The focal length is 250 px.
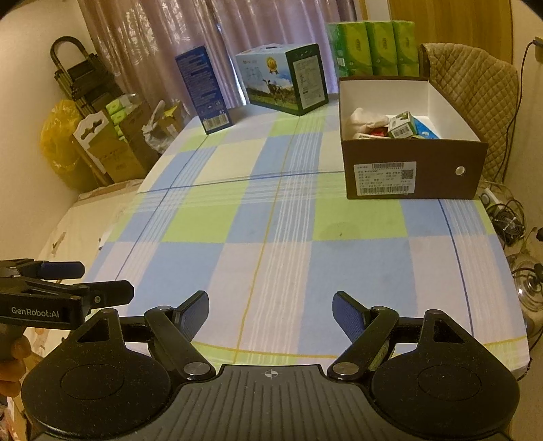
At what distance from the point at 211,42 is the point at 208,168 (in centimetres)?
127.5

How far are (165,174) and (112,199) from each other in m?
0.866

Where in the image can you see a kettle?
(529, 288)

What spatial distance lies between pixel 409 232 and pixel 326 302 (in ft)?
0.560

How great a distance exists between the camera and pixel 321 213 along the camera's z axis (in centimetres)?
41.9

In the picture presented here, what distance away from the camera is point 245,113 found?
80.0cm

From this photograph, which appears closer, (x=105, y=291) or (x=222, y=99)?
(x=105, y=291)

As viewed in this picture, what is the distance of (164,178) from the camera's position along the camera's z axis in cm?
64.0

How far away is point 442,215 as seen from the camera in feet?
1.141

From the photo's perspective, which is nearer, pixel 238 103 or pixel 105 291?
pixel 105 291

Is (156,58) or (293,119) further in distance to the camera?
(156,58)

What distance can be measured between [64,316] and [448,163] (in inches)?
18.64

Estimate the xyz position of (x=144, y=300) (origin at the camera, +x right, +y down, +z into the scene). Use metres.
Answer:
(-0.214, 0.109, 0.383)

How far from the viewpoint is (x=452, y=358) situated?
0.052 m

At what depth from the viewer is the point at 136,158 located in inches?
47.87

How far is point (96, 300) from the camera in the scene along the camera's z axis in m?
0.144

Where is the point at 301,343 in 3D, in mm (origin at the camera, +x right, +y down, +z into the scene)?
(37, 129, 284)

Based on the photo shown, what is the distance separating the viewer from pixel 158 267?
0.425 metres
